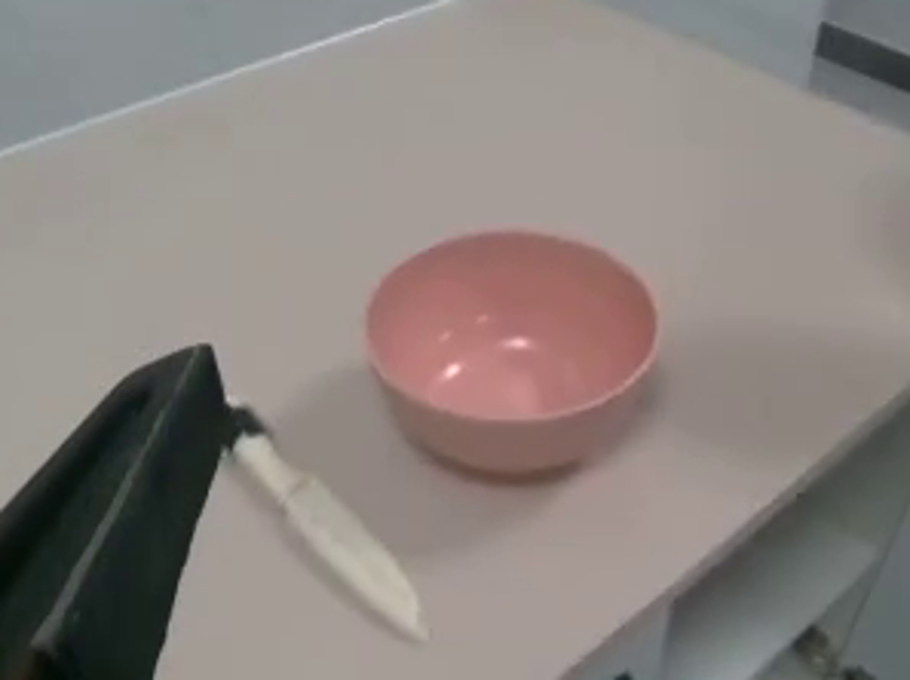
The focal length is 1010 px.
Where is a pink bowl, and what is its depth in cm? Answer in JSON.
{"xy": [510, 326], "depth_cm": 56.1}
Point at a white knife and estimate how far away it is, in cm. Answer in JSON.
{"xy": [332, 531], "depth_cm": 47.6}
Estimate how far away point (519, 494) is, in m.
0.503
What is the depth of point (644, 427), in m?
0.540
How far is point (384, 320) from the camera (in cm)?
50.5
